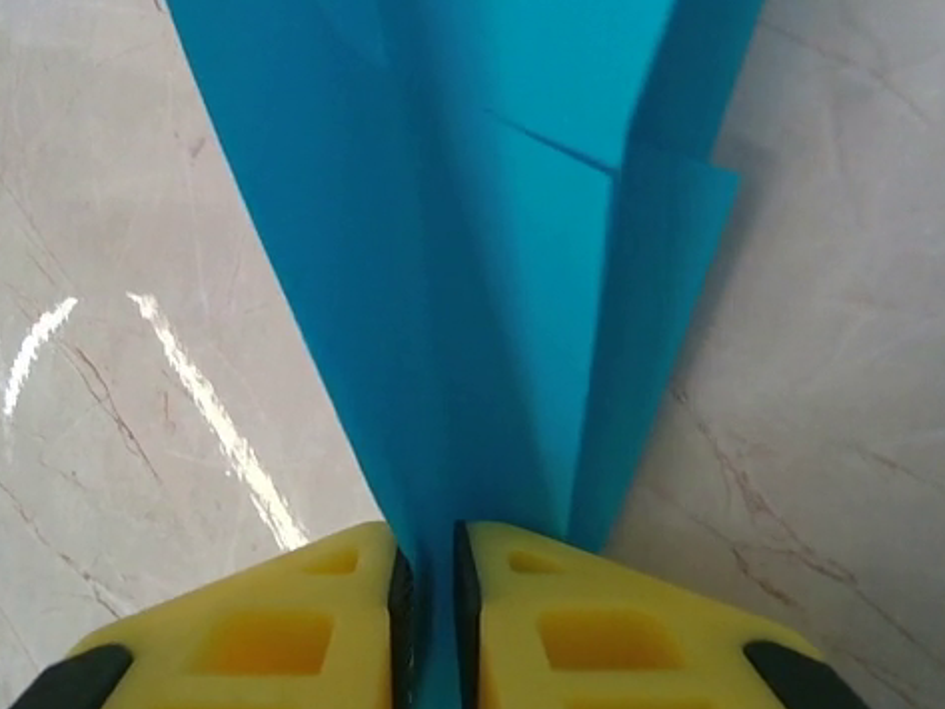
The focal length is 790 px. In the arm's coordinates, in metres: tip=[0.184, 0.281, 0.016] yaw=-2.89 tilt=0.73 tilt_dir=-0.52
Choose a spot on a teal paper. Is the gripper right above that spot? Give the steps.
Teal paper: pixel (462, 4)
Where the gripper would land: (432, 562)
Offset right in the image ~ 0.002 m
Offset up in the image ~ 0.068 m
Image right, in the arm's axes = (cos(yaw), sin(yaw)) = (cos(-2.89), sin(-2.89)) = (-0.969, -0.249)
Image up, in the arm's axes = (-sin(yaw), cos(yaw)) = (0.249, -0.969)
Move = offset right * image right + offset up * image up = 0.002 * (-0.969, -0.249) + 0.068 * (0.249, -0.969) = (0.015, -0.066) m
New position = tip + move = (0.184, 0.281) + (0.015, -0.066) = (0.199, 0.215) m
Length of the move = sqrt(0.015**2 + (-0.066)**2) = 0.068 m
Lined up (within 0.02 m)? 0.068 >= 0.02, so no
